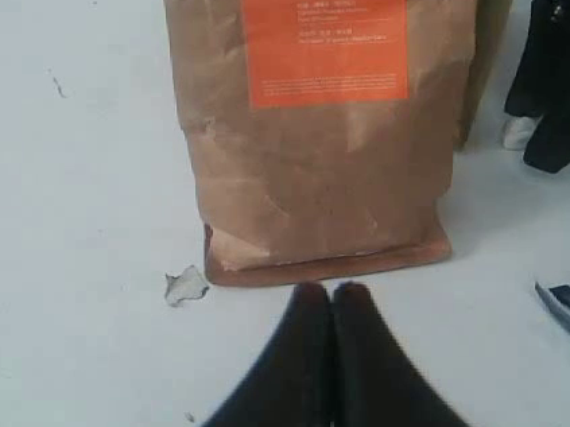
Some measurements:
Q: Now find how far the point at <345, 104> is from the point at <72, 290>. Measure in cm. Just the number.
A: 16.2
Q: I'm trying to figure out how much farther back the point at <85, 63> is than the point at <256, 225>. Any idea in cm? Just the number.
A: 17.0
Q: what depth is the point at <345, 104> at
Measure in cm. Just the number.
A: 26.1
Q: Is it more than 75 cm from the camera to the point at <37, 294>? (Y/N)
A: N
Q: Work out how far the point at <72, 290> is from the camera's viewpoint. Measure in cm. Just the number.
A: 32.7
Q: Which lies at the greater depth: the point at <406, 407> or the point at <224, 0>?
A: point at <224, 0>
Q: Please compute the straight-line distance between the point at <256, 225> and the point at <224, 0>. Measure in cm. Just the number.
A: 10.4
